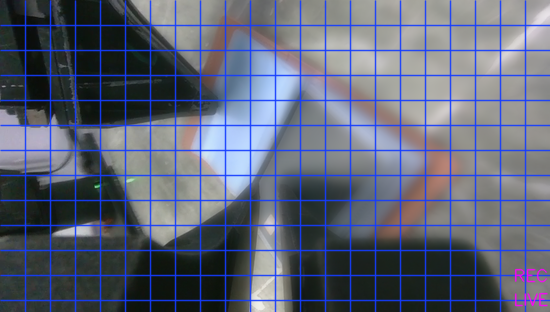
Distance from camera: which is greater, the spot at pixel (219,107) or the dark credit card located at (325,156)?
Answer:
the spot at pixel (219,107)
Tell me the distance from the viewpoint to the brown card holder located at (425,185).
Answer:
4.6 inches
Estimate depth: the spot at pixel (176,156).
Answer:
10.4 inches
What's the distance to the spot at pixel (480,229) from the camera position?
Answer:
4.4 inches
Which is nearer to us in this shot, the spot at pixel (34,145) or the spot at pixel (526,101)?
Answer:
the spot at pixel (526,101)
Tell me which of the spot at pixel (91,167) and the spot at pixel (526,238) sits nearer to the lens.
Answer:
the spot at pixel (526,238)
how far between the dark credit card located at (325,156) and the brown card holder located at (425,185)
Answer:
1.7 inches
